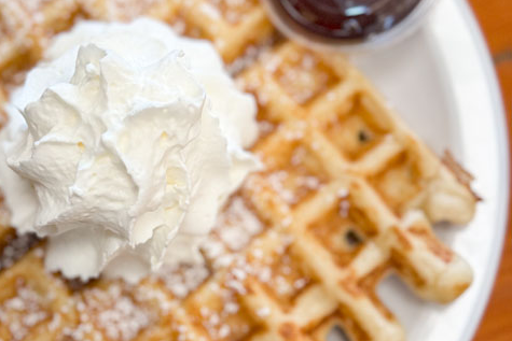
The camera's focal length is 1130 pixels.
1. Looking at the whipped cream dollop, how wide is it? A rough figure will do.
76 mm
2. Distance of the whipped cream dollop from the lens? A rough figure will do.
304 mm or so.
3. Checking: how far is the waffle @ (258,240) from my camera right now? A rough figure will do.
About 354 mm from the camera.
